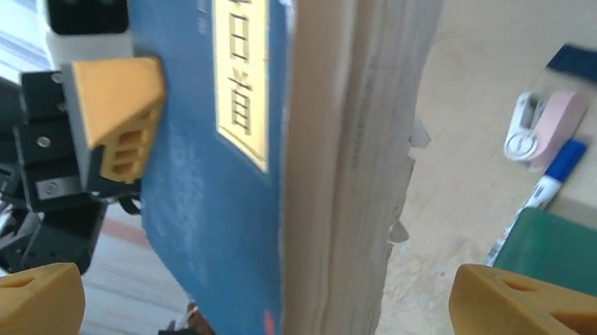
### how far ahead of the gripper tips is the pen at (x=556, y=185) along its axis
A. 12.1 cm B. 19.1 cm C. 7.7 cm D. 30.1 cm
B.

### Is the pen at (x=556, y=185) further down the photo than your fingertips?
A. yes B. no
B.

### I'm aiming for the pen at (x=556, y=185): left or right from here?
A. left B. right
B.

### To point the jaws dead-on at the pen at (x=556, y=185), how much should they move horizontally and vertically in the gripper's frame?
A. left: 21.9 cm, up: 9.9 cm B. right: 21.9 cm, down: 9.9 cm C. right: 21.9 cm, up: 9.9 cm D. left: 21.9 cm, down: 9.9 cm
B.

